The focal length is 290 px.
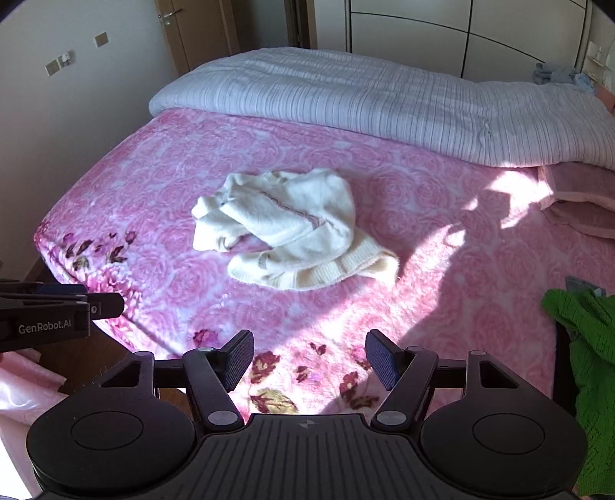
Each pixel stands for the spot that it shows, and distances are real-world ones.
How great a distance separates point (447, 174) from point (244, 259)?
59.8 cm

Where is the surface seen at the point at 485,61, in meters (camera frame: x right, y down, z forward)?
(1.271, -1.466, 1.363)

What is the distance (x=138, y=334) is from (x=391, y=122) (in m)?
0.864

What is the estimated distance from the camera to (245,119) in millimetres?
961

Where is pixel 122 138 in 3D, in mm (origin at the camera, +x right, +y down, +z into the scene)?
(-1397, -955, 1668)

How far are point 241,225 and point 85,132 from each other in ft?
5.842

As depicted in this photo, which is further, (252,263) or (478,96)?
(478,96)

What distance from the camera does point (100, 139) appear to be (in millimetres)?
1498

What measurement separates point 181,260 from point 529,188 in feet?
3.297

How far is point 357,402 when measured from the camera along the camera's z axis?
41.4cm

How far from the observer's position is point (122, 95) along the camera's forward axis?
1.484 m

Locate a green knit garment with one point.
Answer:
(588,346)

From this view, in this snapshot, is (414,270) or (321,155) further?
(321,155)

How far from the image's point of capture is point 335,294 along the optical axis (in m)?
0.534

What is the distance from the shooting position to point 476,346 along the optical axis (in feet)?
1.469

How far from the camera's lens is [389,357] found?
100 mm

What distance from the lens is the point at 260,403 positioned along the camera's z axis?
1.389ft

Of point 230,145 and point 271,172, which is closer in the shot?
point 271,172
